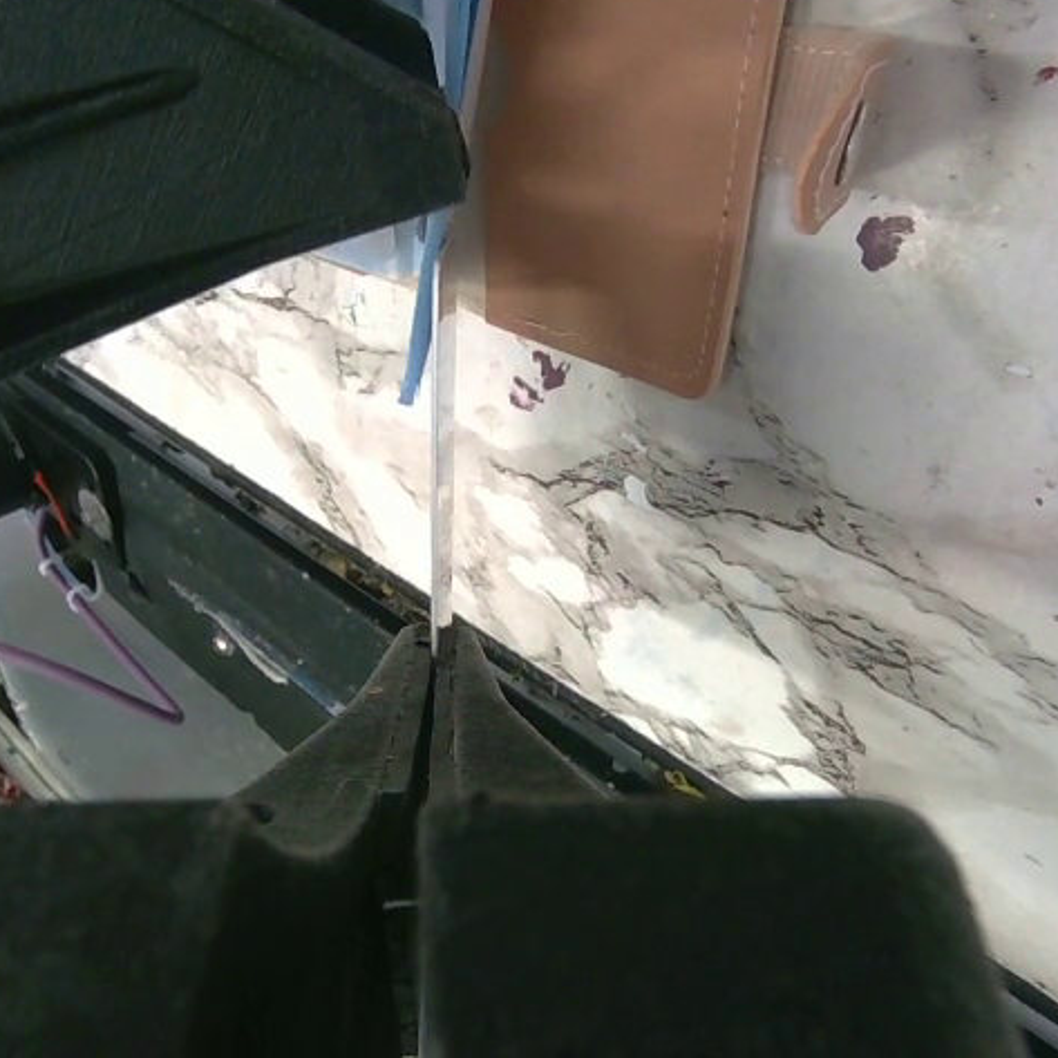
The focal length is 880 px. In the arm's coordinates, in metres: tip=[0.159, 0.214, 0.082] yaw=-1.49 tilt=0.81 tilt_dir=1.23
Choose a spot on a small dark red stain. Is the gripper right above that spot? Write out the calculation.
Small dark red stain: pixel (882, 235)
Spot straight below the gripper: (676, 487)
Error right in the image ≈ 0.033 m
Error up in the image ≈ 0.060 m
Image right, in the arm's axes = (cos(yaw), sin(yaw)) = (cos(-1.49), sin(-1.49)) = (0.081, -0.997)
Image up, in the arm's axes = (-sin(yaw), cos(yaw)) = (0.997, 0.081)
Move = error right × image right + error up × image up = 0.033 × (0.081, -0.997) + 0.060 × (0.997, 0.081) = (0.062, -0.028) m
New position = tip + move = (0.159, 0.214) + (0.062, -0.028) = (0.221, 0.186) m
Distance to move = √(0.062² + (-0.028)²) = 0.068 m
Lined up (within 0.02 m)? 0.068 ≥ 0.02, so no
